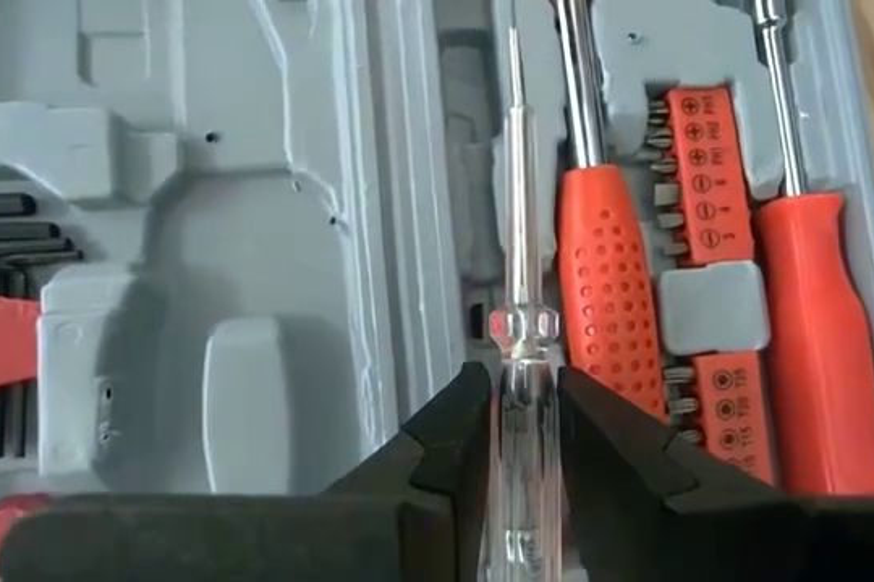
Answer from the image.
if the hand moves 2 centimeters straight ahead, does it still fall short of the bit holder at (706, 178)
Yep
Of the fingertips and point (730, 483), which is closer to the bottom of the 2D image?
Point (730, 483)
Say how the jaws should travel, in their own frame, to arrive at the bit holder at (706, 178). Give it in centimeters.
Right: 5.0 centimeters / up: 3.7 centimeters / forward: 4.6 centimeters
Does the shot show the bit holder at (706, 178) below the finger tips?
Nope
